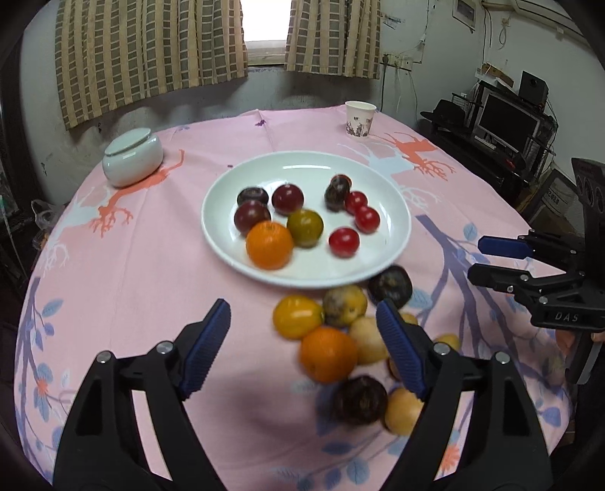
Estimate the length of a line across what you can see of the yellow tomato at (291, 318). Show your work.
Actual size ≈ 4.1 cm
Endpoints: (275, 330), (316, 301)
Size in pixels = √((316 − 275)² + (330 − 301)²) = 50 px
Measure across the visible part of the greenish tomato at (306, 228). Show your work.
Actual size ≈ 4.2 cm
Endpoints: (298, 210), (315, 246)
Size in pixels = √((315 − 298)² + (246 − 210)²) = 40 px
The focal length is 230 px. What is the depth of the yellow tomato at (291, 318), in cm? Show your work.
Distance from the camera = focal length × actual size ÷ size in pixels = 230 × 4.1 ÷ 50 = 18.9 cm
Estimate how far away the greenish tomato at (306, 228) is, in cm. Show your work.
Distance from the camera = focal length × actual size ÷ size in pixels = 230 × 4.2 ÷ 40 = 24.1 cm
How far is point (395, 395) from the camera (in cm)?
14.0
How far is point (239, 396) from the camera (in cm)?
15.0
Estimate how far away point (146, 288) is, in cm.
21.0
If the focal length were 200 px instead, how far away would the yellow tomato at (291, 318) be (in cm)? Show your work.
Distance from the camera = focal length × actual size ÷ size in pixels = 200 × 4.1 ÷ 50 = 16.4 cm
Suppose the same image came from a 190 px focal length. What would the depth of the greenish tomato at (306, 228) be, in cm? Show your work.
Distance from the camera = focal length × actual size ÷ size in pixels = 190 × 4.2 ÷ 40 = 19.9 cm
